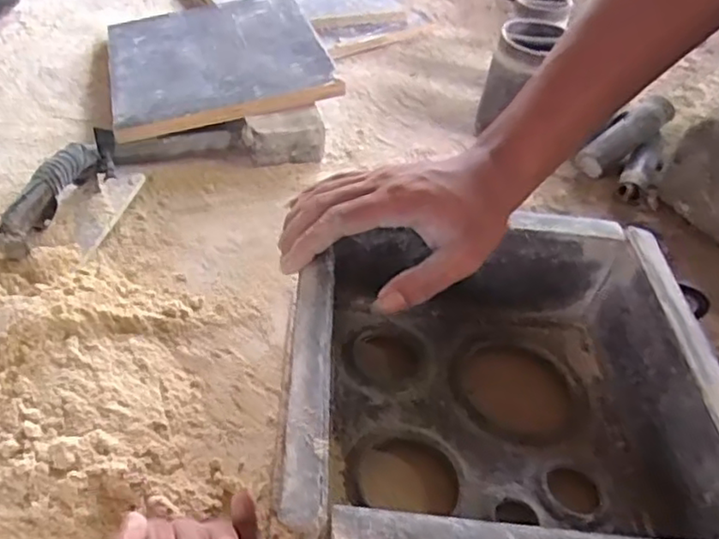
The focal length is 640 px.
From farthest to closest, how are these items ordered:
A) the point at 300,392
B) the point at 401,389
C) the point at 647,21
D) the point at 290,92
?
the point at 290,92 > the point at 401,389 > the point at 647,21 > the point at 300,392

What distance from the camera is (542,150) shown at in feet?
1.385

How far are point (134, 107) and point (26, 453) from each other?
36.0cm

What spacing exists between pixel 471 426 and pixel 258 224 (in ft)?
0.821

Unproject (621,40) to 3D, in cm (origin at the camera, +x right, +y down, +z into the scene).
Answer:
(15.3, -13.7, 40.2)

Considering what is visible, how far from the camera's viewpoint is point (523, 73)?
0.641 metres

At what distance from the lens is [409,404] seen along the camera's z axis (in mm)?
457

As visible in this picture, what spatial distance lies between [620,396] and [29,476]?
0.376 metres

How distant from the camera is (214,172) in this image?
0.616 meters

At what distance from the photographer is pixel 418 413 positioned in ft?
1.494

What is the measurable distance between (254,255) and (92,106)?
0.282 m

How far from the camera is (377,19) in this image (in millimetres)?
877

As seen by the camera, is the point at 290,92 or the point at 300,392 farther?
the point at 290,92

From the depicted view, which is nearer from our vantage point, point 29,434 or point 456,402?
point 29,434

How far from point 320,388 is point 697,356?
0.715 feet

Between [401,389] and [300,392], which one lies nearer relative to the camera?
[300,392]

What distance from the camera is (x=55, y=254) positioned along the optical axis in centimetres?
48.0

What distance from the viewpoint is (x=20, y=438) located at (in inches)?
14.13

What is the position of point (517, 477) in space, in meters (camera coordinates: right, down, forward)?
(0.094, 0.128, 0.429)

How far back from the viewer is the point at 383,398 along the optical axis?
0.457 metres

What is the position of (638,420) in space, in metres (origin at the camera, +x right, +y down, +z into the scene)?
(0.172, 0.094, 0.444)

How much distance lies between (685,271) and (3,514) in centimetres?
56.5

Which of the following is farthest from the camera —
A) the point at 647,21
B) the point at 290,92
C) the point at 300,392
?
the point at 290,92
